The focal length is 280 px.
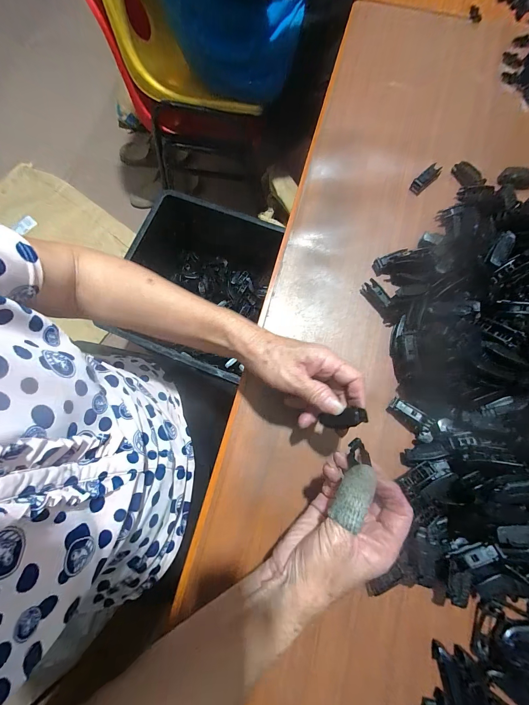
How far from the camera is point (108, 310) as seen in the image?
30.5cm

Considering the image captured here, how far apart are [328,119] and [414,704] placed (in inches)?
30.04

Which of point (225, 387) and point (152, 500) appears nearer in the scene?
point (152, 500)

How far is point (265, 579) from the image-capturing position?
231 millimetres

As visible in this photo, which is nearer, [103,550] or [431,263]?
[103,550]

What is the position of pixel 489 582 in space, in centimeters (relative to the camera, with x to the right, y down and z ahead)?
(23.4, 23.9, 29.3)

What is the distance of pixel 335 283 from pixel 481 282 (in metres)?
0.164

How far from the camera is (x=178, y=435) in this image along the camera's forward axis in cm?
42.2

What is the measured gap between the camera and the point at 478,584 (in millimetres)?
297

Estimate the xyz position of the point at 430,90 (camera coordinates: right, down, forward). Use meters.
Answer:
(0.259, -0.409, 0.441)

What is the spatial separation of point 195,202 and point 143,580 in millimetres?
811

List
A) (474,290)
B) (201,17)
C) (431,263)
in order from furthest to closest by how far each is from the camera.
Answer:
(201,17) > (431,263) > (474,290)

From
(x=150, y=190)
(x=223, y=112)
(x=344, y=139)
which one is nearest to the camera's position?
(x=344, y=139)

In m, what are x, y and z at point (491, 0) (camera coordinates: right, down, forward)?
(0.425, -0.659, 0.528)

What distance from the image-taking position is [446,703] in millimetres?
276

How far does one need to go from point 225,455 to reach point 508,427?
0.302m

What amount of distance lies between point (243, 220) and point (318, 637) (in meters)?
0.812

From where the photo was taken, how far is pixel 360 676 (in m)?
0.293

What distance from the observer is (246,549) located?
319 millimetres

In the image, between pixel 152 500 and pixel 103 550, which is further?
pixel 152 500

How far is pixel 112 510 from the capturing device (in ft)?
0.942

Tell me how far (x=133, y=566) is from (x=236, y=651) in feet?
0.684

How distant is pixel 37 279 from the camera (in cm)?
25.4
